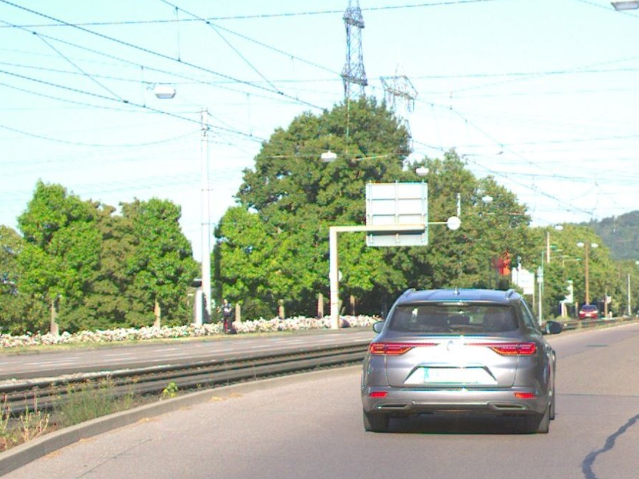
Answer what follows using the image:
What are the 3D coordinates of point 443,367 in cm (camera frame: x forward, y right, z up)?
(2319, 116, -120)

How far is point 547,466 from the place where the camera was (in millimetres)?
20402

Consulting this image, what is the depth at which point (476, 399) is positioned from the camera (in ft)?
75.7

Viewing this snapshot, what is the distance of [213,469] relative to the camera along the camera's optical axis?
64.5ft

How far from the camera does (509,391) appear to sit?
76.0 ft

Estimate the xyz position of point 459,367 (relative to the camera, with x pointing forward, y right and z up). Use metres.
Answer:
(23.18, 1.31, -1.20)

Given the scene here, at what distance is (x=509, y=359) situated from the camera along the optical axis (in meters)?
23.2

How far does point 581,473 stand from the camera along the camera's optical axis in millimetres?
19545

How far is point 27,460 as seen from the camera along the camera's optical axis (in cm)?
1885

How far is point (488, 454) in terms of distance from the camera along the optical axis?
21627 mm

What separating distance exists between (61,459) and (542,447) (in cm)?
450

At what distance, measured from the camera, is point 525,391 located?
2318 cm

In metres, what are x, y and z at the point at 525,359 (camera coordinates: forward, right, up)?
(23.15, 1.92, -1.12)
